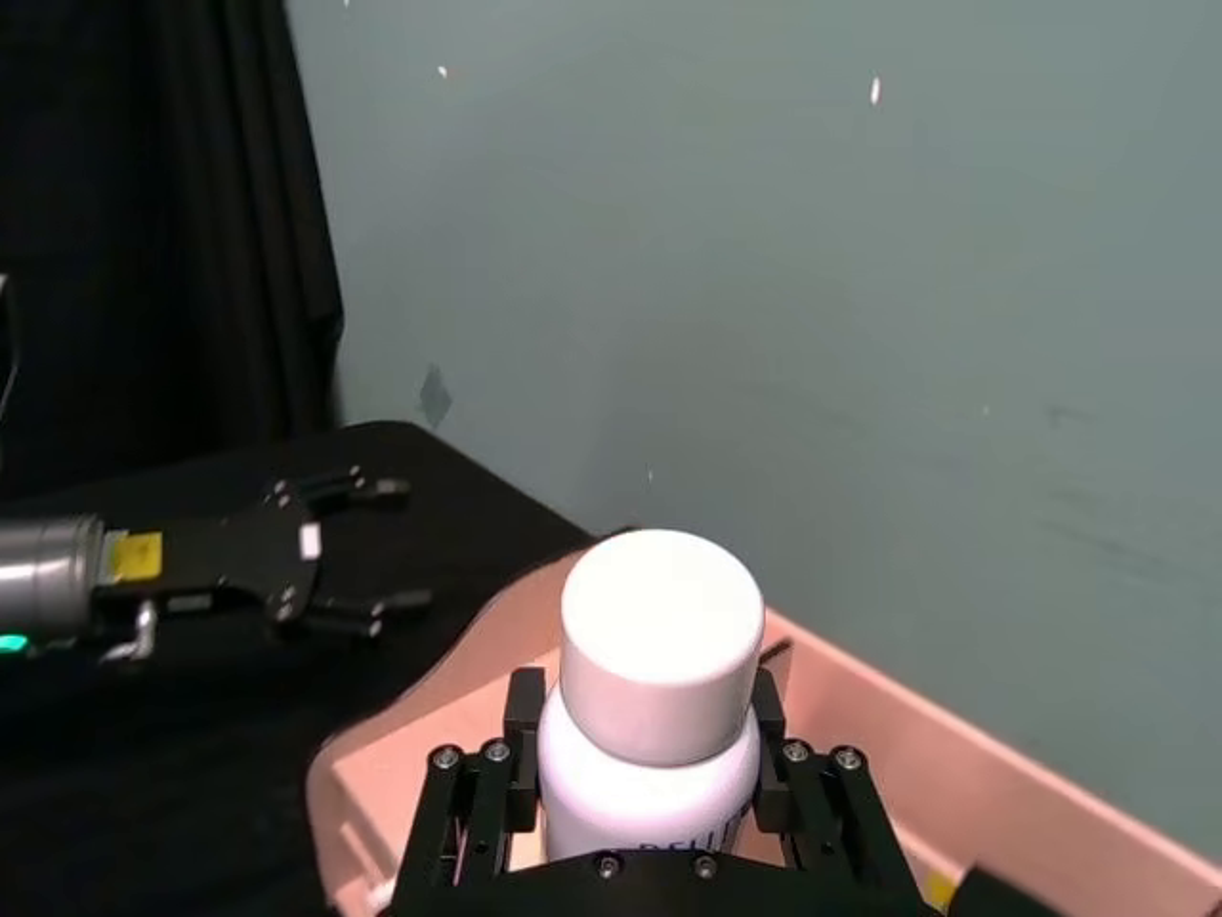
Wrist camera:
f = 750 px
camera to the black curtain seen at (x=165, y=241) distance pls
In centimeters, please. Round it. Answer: 90 centimeters.
